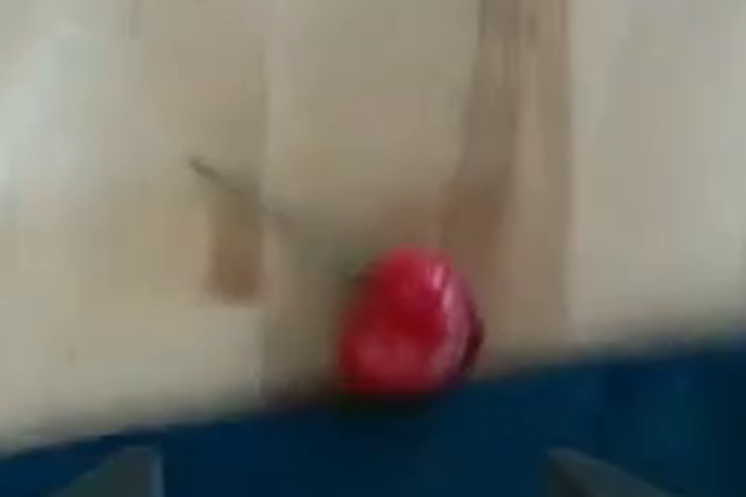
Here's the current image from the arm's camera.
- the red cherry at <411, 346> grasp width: 0.024 meters.
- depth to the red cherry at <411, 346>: 0.160 meters.
